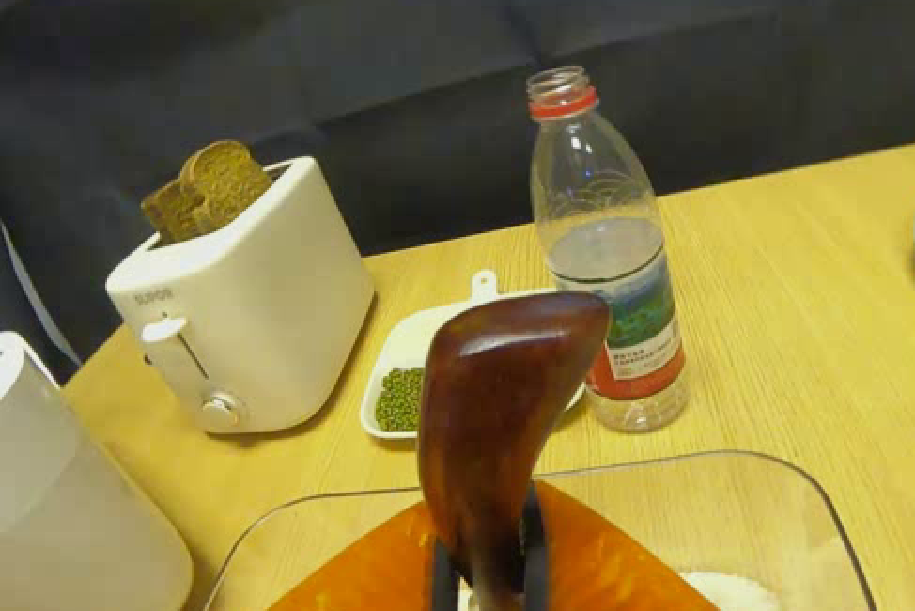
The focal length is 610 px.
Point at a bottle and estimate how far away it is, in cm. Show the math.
Pixel: (594, 200)
Endpoints: (549, 264), (662, 230)
Apparent size = sqrt((662 - 549)^2 + (264 - 230)^2) = 118 px
Actual size ≈ 5.6 cm
Distance = focal length * actual size / apparent size = 610 * 5.6 / 118 = 28.9 cm
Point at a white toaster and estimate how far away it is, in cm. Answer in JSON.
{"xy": [243, 299], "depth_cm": 35.6}
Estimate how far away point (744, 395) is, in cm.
31.6
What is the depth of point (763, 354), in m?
0.34
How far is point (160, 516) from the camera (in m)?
0.27
